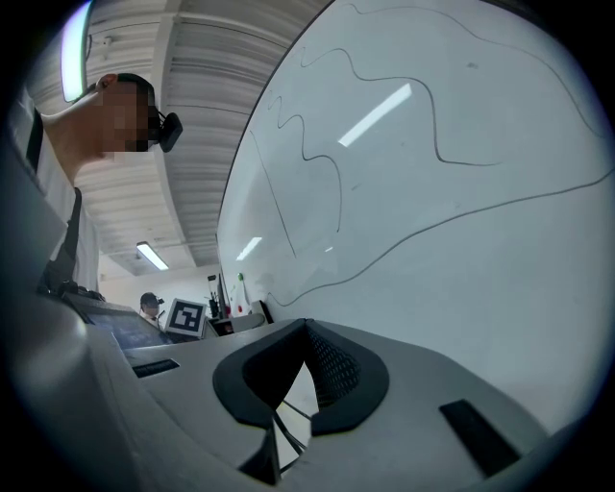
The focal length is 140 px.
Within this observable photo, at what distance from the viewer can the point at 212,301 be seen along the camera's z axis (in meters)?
1.74

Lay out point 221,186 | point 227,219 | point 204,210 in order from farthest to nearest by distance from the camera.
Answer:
point 204,210
point 221,186
point 227,219

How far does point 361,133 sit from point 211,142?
6.289 feet

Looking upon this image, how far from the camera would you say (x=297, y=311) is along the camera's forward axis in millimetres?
240

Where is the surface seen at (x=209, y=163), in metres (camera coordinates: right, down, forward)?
(-1.237, -1.018, 1.483)

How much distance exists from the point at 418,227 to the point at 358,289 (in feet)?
0.29

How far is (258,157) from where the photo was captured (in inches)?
12.73

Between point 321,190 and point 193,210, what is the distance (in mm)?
2685

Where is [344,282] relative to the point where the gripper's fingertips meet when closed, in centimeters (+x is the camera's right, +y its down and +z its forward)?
(5.1, -0.7, 5.9)

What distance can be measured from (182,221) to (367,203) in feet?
9.58

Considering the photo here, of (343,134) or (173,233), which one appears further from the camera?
(173,233)

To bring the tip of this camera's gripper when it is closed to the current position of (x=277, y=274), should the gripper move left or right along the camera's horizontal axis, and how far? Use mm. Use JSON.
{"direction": "left", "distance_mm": 53}

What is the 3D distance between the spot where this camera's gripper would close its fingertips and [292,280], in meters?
0.14

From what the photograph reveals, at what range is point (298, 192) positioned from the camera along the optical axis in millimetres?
217

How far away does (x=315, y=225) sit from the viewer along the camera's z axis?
0.20 meters

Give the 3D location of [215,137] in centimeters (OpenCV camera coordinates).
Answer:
(-102.3, -119.3, 124.4)

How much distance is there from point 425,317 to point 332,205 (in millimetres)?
153

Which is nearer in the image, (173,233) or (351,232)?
(351,232)

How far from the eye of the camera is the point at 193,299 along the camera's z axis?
2.89 metres

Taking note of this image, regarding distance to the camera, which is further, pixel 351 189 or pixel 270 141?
pixel 270 141

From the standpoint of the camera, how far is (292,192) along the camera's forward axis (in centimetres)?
22.8

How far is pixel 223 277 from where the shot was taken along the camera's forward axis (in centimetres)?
78.5

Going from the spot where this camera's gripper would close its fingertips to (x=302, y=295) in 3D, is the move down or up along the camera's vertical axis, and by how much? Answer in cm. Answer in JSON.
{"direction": "down", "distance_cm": 3.0}

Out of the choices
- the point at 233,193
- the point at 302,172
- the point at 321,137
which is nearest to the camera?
the point at 321,137

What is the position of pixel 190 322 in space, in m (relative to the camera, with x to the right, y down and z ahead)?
(-0.196, 0.131, 0.188)

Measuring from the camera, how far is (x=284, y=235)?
0.827 feet

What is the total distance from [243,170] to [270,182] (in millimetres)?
209
